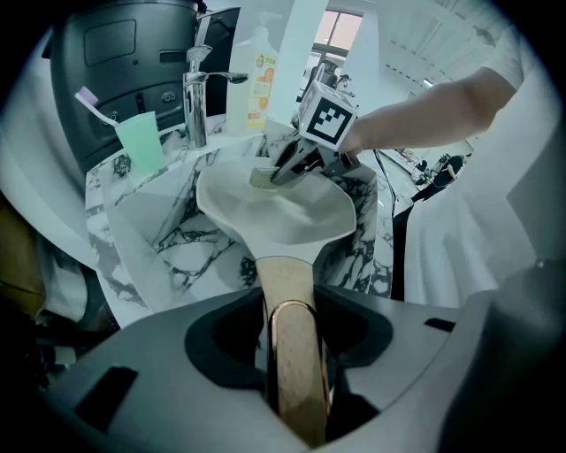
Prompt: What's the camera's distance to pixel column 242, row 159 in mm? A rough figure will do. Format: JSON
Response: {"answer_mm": 322}

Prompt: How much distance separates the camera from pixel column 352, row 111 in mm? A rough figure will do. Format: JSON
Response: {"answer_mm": 137}

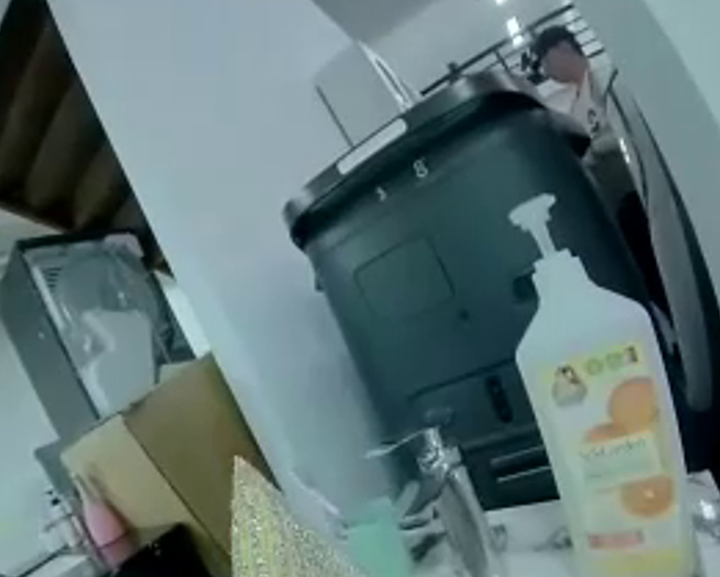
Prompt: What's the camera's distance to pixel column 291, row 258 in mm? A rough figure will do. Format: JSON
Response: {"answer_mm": 1149}

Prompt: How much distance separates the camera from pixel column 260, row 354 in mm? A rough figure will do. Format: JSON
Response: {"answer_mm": 887}

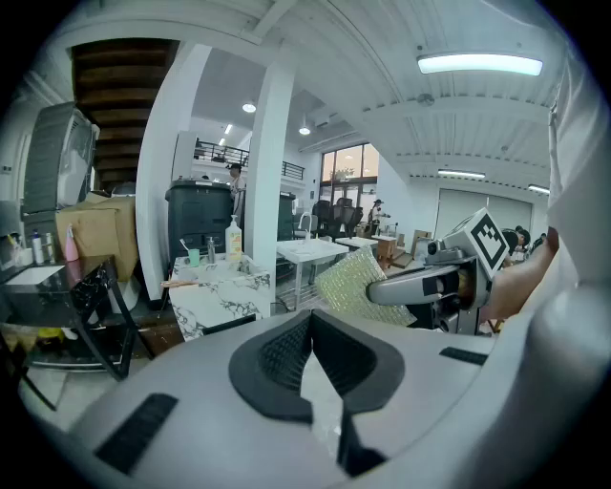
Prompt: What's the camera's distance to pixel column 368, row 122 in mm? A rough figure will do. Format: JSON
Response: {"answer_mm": 2000}

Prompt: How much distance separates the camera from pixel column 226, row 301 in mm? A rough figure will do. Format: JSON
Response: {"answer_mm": 588}

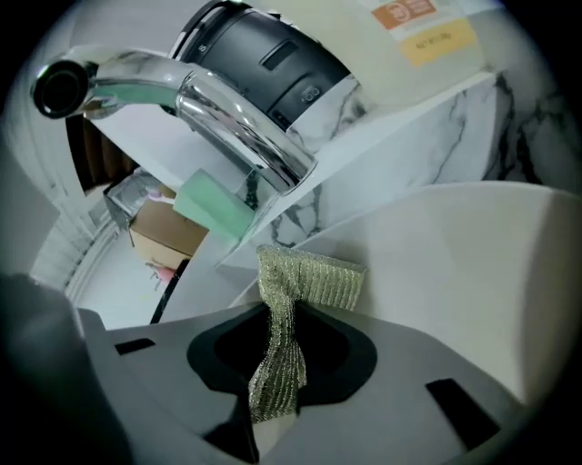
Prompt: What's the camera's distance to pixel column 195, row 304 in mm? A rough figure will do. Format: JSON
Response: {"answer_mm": 172}

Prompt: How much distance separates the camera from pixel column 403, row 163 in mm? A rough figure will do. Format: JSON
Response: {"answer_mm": 64}

